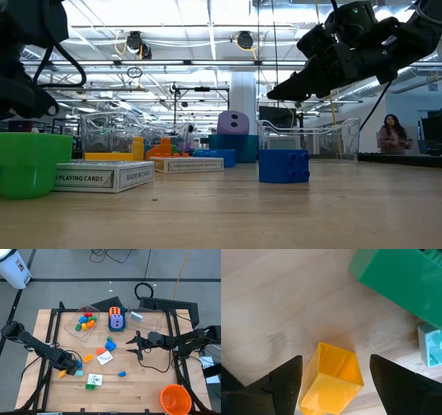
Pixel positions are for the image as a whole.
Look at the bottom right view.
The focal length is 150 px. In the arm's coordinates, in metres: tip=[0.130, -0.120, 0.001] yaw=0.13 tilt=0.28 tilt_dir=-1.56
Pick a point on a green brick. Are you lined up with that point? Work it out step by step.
Green brick: pixel (412, 290)
Spot straight below the gripper: (335, 359)
Offset right in the picture ~ 0.024 m
Offset up in the picture ~ 0.060 m
Picture right, in the arm's axes = (cos(yaw), sin(yaw)) = (cos(0.13), sin(0.13)) = (0.992, 0.130)
Picture up, in the arm's axes = (-sin(yaw), cos(yaw)) = (-0.130, 0.992)
Move = offset right * picture right + offset up * picture up = 0.024 * (0.992, 0.130) + 0.060 * (-0.130, 0.992) = (0.016, 0.063) m
Goal = tip + move = (0.130, -0.120) + (0.016, 0.063) = (0.146, -0.057) m
Distance to move = sqrt(0.016**2 + 0.063**2) = 0.065 m
Lined up (within 0.02 m)? 0.065 >= 0.02, so no
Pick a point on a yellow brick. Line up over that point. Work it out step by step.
Yellow brick: pixel (331, 374)
Spot straight below the gripper: (335, 359)
Offset right in the picture ~ -0.003 m
Offset up in the picture ~ 0.013 m, ignoring height (the point only appears below the landing spot because of the viewpoint)
Picture right, in the arm's axes = (cos(yaw), sin(yaw)) = (cos(0.13), sin(0.13)) = (0.992, 0.130)
Picture up, in the arm's axes = (-sin(yaw), cos(yaw)) = (-0.130, 0.992)
Move = offset right * picture right + offset up * picture up = -0.003 * (0.992, 0.130) + 0.013 * (-0.130, 0.992) = (-0.005, 0.013) m
Goal = tip + move = (0.130, -0.120) + (-0.005, 0.013) = (0.125, -0.107) m
Distance to move = sqrt((-0.005)**2 + 0.013**2) = 0.014 m
Lined up before moving (within 0.02 m)? 0.014 < 0.02, so yes
